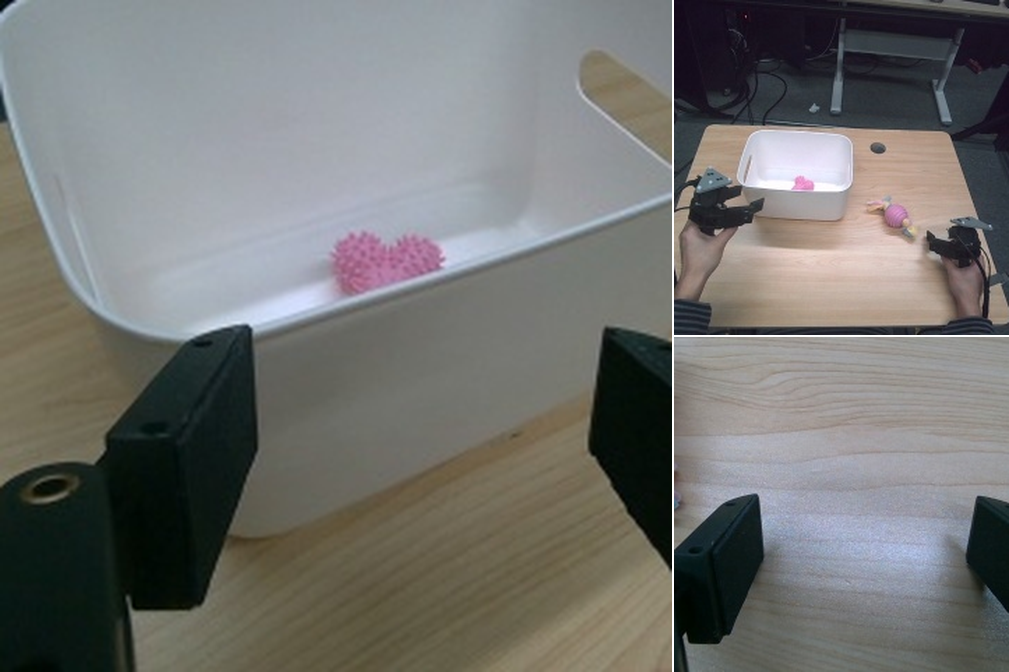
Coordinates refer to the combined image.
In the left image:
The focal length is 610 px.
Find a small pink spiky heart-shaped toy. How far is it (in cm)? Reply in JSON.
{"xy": [385, 262], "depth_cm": 30.6}
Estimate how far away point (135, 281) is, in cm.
30.1
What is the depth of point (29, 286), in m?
0.321
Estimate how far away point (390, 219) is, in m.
0.362
